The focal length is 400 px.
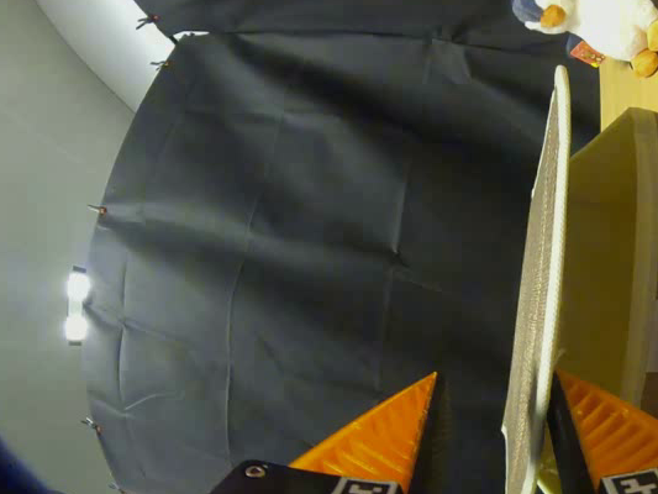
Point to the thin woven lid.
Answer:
[537,267]

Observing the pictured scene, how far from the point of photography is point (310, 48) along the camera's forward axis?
41.66 inches

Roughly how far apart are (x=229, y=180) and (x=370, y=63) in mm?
519

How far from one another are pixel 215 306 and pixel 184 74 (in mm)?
889

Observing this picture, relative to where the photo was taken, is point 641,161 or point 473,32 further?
point 473,32

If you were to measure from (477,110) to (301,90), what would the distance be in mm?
494

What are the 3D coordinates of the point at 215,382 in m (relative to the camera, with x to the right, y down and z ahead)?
(-0.321, 0.385, 0.969)

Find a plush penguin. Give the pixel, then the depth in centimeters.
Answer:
[599, 16], 33.5 centimeters

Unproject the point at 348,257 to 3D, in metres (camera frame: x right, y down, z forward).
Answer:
(0.044, 0.027, 0.922)

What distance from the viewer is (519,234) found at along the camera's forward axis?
32.08 inches

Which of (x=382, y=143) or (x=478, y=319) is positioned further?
(x=382, y=143)

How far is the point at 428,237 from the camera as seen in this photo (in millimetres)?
873

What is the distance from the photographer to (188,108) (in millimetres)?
1205

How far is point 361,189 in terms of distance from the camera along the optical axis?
0.949 m

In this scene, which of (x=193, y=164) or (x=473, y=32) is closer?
(x=473, y=32)

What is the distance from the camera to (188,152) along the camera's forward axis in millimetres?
1153

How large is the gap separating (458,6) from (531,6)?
0.499 metres

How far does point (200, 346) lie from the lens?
0.998m

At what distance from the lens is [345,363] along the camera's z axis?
2.869ft
